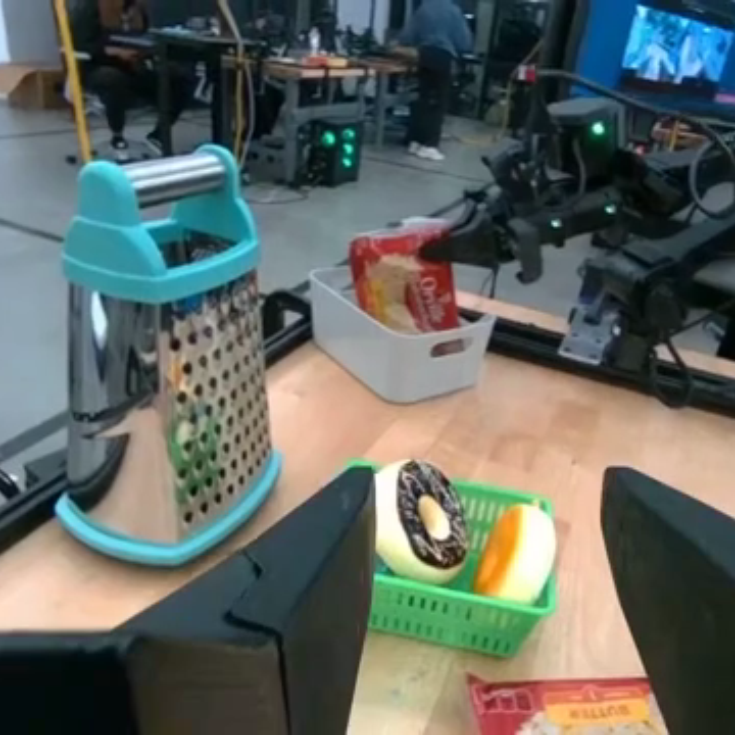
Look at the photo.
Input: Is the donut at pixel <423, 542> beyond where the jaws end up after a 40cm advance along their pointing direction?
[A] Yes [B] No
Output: B
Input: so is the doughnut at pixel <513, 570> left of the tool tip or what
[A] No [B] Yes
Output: A
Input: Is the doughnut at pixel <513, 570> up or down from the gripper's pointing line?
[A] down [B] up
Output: A
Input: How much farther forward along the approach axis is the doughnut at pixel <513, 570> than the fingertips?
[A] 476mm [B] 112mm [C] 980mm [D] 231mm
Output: D
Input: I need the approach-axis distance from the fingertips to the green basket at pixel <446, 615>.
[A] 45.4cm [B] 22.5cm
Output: B
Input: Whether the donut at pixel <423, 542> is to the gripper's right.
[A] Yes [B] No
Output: B
